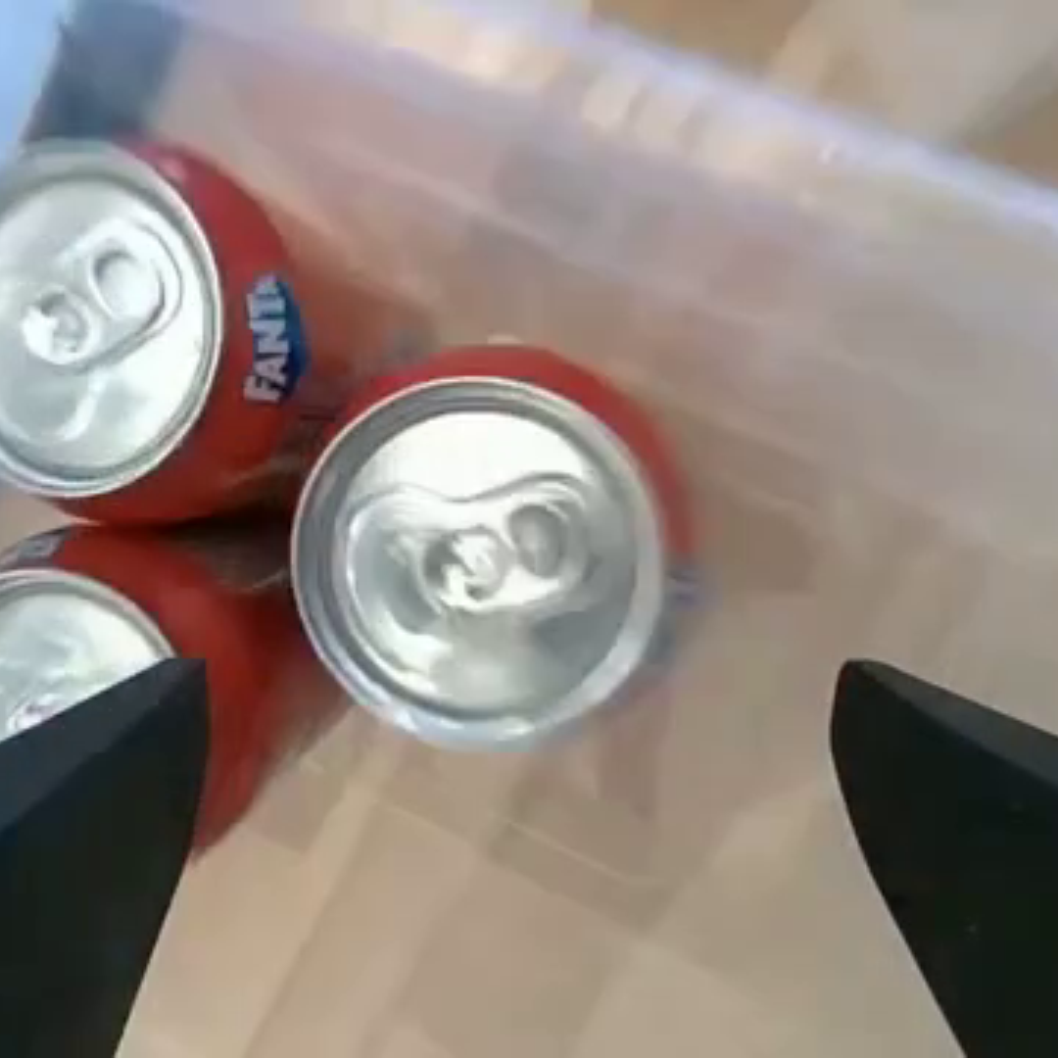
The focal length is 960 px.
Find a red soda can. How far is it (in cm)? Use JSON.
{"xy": [148, 354], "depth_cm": 14.8}
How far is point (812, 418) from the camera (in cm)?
24.0
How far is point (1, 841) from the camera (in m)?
0.065
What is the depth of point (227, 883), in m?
0.290
